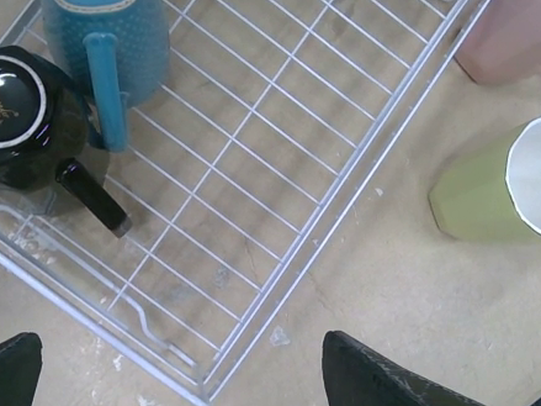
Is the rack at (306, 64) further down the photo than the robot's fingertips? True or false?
False

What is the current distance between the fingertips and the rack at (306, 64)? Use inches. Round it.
13

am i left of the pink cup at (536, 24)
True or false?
True

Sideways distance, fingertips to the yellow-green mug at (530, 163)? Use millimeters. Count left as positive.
-245

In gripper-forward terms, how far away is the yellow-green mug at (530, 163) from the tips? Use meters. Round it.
0.20

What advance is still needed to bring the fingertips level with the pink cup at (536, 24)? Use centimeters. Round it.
26

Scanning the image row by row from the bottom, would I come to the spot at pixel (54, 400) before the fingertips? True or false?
True

